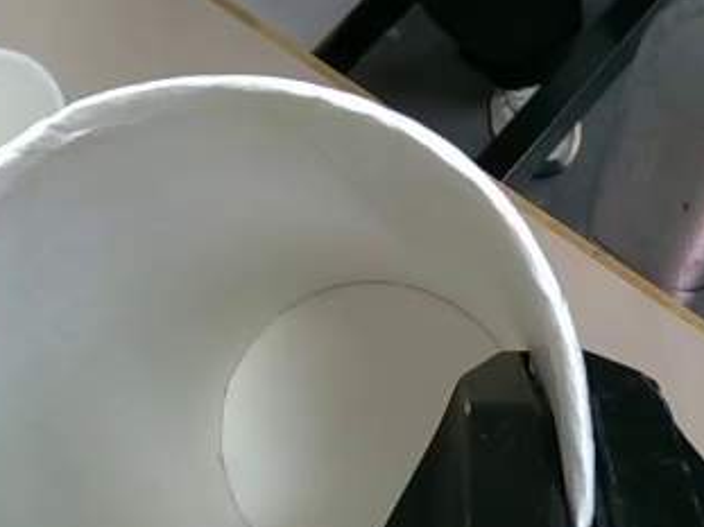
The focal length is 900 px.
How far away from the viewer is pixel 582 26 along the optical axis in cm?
98.8

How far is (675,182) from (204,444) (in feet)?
1.253

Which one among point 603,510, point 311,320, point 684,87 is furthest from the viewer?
point 684,87

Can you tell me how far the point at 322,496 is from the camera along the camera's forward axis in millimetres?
141

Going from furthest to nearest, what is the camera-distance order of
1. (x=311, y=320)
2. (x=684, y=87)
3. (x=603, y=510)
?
(x=684, y=87) → (x=311, y=320) → (x=603, y=510)

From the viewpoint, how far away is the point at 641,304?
0.260 m

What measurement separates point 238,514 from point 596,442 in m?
0.089

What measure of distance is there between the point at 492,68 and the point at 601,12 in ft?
0.455

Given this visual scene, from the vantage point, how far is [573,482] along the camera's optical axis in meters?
0.065

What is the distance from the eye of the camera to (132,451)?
0.128 m

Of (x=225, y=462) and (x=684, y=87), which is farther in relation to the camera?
(x=684, y=87)

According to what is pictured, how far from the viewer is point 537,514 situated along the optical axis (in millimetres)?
63

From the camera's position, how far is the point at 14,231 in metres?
0.085

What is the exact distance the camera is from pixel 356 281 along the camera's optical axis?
138 mm

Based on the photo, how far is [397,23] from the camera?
44.61 inches

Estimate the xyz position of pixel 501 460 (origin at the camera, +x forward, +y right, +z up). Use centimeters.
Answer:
(6.8, 1.2, -1.5)

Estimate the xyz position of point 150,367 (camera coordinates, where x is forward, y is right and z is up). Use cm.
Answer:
(12.8, -2.8, -1.5)

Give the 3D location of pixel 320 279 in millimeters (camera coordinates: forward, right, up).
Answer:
(138, -5, -3)

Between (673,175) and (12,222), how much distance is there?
43.0cm

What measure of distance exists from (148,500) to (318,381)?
0.031 meters
